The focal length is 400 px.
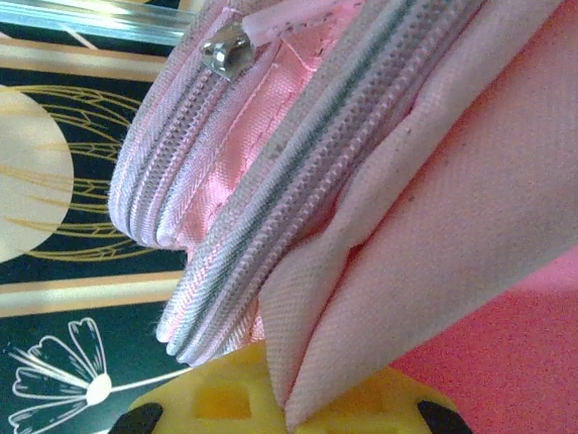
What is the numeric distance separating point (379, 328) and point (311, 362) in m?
0.013

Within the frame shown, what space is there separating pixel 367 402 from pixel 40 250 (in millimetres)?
602

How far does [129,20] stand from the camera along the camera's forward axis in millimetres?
612

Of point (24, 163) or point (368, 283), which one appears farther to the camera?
point (24, 163)

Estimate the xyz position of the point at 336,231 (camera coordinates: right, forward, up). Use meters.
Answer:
(0.008, 0.069, -0.003)

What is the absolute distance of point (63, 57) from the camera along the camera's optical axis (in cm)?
58.5

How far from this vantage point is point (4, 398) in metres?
0.506

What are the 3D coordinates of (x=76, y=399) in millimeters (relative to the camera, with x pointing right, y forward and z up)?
(-294, 540, -252)

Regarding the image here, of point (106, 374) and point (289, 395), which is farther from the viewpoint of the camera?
point (106, 374)

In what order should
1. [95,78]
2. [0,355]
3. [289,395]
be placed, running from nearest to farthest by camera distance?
[289,395] < [0,355] < [95,78]

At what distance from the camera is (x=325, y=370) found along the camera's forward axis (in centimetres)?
6.5

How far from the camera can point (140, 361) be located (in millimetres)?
580

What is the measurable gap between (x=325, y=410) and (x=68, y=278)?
0.591m

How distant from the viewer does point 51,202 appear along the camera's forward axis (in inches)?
21.98

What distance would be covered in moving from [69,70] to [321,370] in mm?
668

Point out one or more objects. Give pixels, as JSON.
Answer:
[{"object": "silver slider", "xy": [225, 49]}]

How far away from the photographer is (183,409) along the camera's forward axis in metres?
0.063

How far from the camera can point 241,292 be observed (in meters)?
0.080
